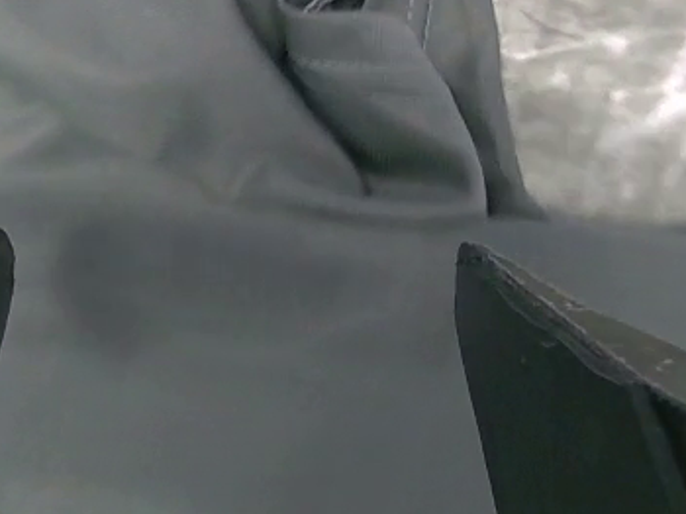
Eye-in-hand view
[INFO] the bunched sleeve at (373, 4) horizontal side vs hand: right
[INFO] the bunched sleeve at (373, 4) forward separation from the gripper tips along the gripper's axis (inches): 2.9
